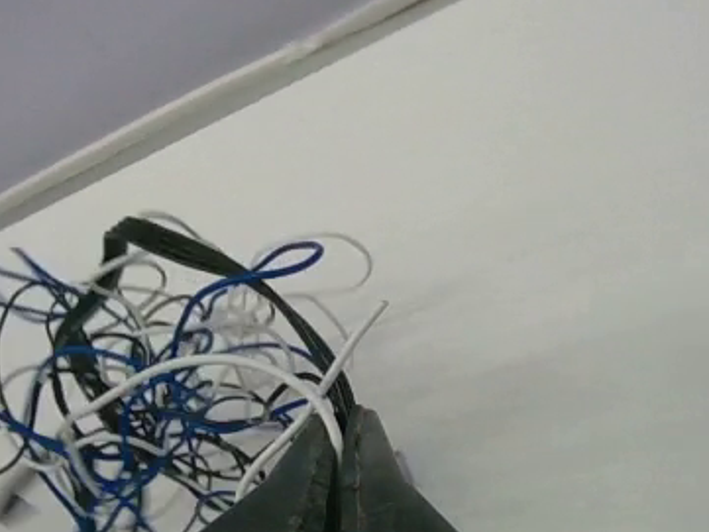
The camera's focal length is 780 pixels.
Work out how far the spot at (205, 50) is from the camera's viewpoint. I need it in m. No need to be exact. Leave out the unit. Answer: 0.52
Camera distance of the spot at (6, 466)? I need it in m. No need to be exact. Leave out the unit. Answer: 0.46
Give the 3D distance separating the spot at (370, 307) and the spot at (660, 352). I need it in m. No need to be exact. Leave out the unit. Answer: 0.14
